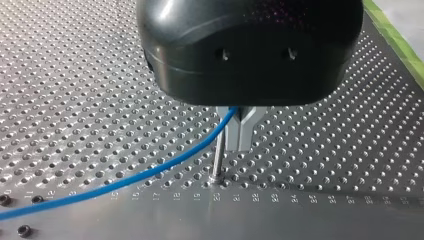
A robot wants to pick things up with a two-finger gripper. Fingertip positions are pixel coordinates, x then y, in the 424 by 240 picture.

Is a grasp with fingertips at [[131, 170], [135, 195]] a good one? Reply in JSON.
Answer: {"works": true}

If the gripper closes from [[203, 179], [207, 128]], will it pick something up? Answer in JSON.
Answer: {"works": true}

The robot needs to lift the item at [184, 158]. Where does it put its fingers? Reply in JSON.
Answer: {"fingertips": [[141, 157], [151, 200]]}

